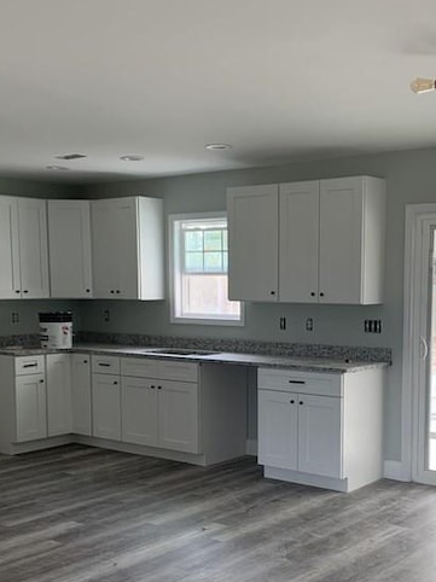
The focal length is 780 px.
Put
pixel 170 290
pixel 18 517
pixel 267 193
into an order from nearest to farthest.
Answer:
pixel 18 517, pixel 267 193, pixel 170 290

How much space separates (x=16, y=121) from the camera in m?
4.94

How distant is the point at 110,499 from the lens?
559 cm

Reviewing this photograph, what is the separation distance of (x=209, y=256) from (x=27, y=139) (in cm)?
222

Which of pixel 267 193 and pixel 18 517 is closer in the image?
pixel 18 517

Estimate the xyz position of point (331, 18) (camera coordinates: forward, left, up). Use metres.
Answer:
(3.00, -0.43, 1.01)

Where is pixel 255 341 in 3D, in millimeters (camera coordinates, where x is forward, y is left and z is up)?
(6810, -329, -441)

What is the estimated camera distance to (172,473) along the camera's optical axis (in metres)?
6.29

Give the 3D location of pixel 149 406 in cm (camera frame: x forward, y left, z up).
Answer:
(683, 60, -101)

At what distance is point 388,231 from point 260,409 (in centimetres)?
169

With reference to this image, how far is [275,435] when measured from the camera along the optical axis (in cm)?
590

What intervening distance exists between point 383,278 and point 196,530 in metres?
2.40

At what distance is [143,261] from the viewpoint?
7.40m

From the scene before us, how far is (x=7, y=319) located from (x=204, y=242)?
6.96 feet

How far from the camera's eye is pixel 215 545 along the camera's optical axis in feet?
14.8

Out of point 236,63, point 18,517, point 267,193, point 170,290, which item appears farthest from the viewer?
point 170,290

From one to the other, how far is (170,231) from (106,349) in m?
1.27

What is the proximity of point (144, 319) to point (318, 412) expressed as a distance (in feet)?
8.82

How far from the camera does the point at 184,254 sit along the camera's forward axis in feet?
24.7

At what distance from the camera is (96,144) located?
5745 mm

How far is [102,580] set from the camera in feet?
13.2

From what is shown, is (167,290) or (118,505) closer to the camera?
(118,505)

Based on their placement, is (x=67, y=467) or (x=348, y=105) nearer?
(x=348, y=105)
